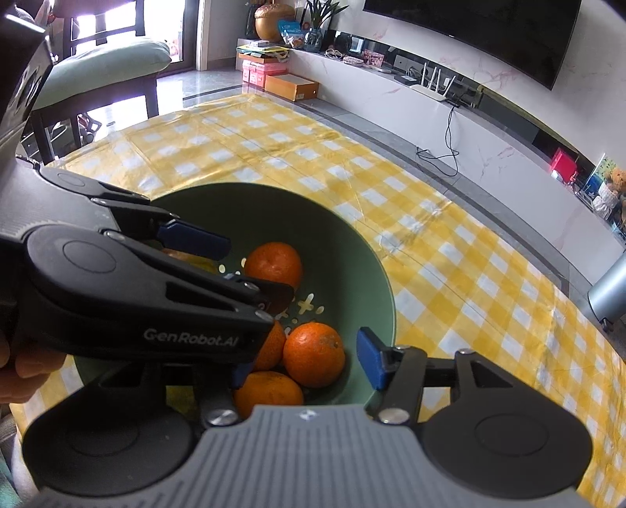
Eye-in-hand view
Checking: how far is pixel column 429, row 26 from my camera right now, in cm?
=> About 114.9 centimetres
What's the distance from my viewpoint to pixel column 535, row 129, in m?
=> About 1.159 metres
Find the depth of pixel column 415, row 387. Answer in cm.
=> About 6.9 centimetres
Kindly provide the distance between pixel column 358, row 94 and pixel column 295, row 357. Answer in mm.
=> About 1779 millimetres
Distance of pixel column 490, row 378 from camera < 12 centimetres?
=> Yes
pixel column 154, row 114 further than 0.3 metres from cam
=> Yes
